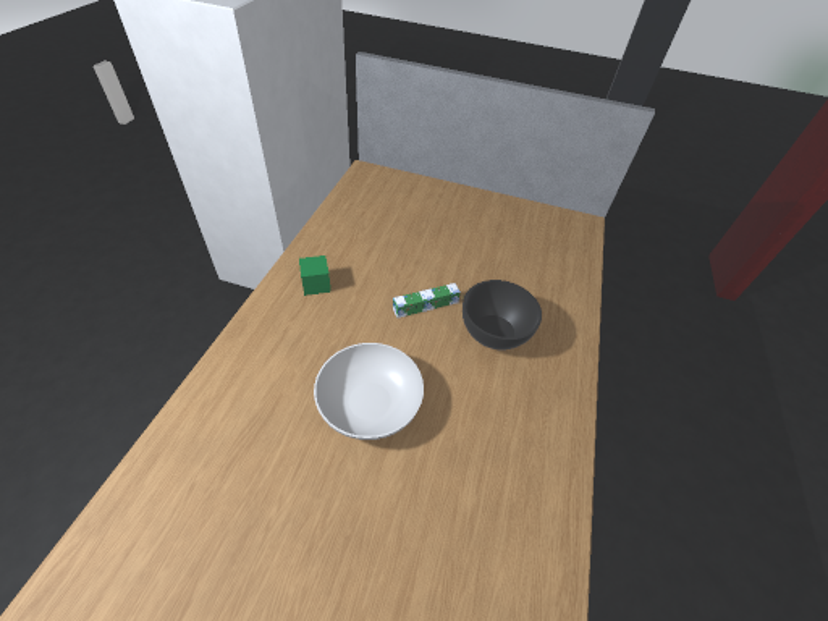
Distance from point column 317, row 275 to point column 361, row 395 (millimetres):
253 mm
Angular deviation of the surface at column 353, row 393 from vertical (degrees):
87°
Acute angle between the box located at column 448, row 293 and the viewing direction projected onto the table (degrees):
65°
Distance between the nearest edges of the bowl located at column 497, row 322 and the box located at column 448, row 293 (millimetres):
31 mm
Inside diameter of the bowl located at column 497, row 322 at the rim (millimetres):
132 mm
